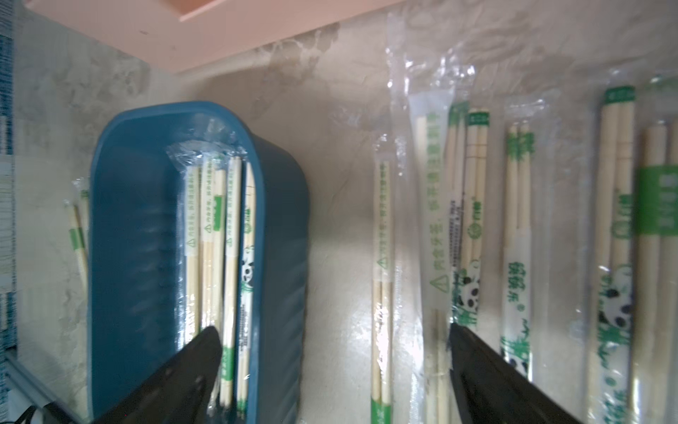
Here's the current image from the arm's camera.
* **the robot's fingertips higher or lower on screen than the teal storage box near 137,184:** Lower.
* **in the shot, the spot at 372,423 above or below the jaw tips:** Below.
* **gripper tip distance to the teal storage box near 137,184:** 8.5 inches.
